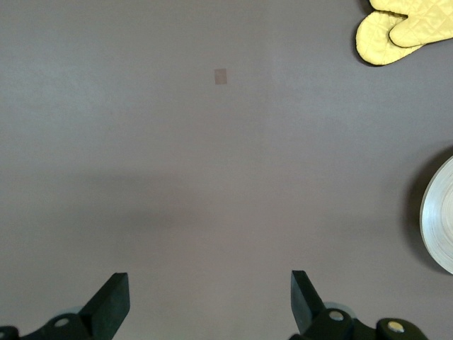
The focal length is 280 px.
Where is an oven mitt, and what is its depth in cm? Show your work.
Position in the image: (376, 49)
Opposite edges: (370, 14), (395, 60)
Size in the image = sqrt((395 - 370)^2 + (60 - 14)^2) = 52 px
True size: about 9.8 cm
Distance = focal length * true size / size in the image = 280 * 9.8 / 52 = 52.8 cm
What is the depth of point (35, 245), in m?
0.604
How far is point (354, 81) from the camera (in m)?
0.540
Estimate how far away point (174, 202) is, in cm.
58.3
